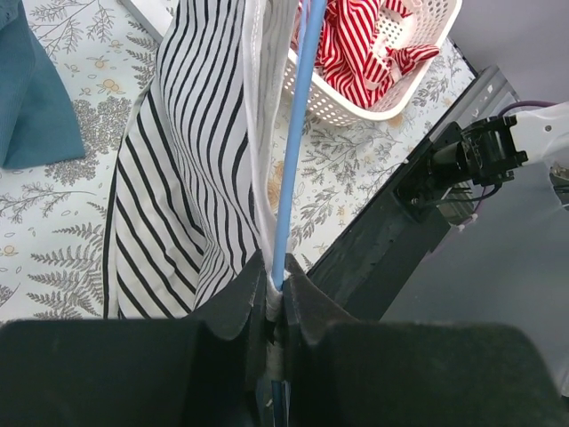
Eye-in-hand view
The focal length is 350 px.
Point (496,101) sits 66.9 cm from the camera.
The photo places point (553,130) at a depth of 38.9 cm.
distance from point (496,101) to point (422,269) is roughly 39.1 cm
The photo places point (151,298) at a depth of 37.5 cm.
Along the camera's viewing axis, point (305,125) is 48.6 cm out.
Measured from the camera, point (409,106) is 57.3 cm away.
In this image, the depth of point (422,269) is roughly 53.0 cm.
